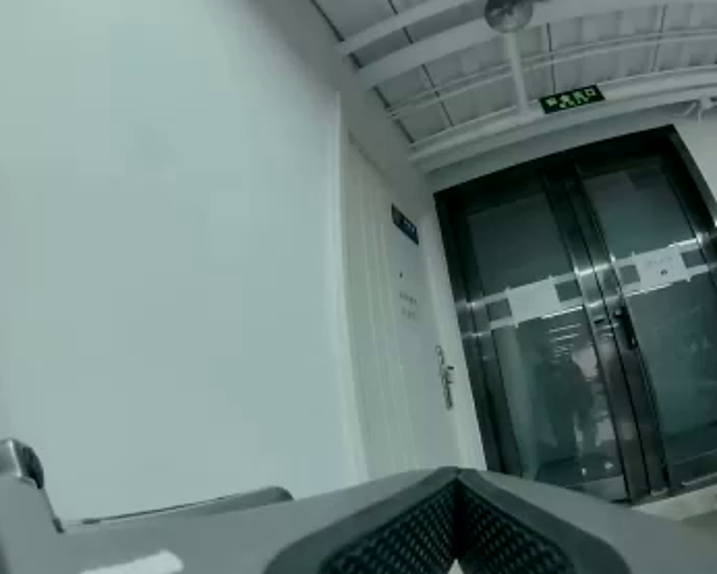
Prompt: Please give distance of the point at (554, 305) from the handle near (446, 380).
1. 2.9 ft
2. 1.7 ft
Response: 1

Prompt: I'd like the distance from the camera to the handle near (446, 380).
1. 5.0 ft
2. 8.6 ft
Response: 1

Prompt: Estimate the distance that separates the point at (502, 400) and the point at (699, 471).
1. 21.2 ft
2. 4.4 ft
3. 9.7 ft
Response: 2

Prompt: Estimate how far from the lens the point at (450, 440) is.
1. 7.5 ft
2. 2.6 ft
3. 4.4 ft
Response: 3

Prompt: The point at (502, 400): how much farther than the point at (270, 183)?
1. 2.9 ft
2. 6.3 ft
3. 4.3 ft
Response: 1

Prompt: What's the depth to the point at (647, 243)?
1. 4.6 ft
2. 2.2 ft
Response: 1

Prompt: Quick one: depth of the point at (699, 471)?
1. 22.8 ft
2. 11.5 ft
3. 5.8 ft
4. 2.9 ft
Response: 4

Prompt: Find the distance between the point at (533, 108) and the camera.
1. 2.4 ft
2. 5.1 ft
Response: 2

